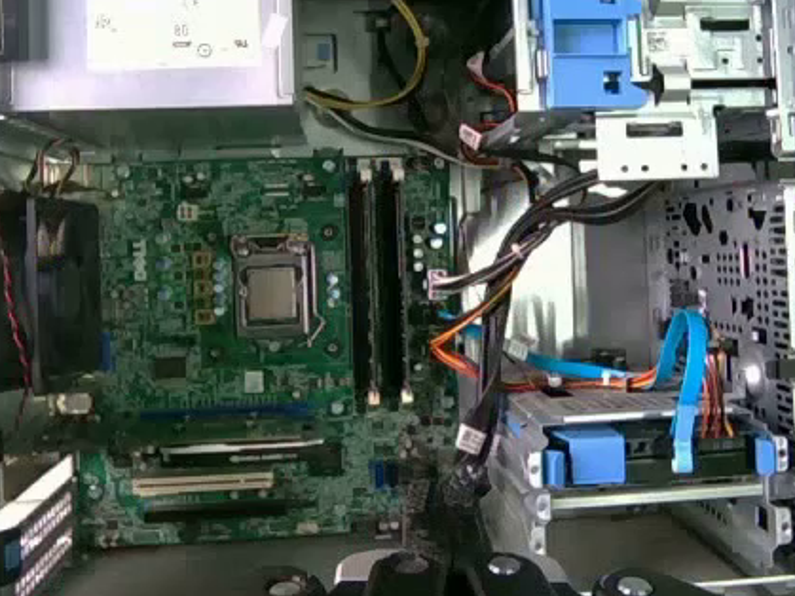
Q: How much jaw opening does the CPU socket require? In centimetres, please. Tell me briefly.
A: Looks like 5.1 cm.
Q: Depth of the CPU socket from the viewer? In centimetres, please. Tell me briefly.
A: 48.2 cm, roughly.
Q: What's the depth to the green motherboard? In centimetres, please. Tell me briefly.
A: Maybe 48.4 cm.
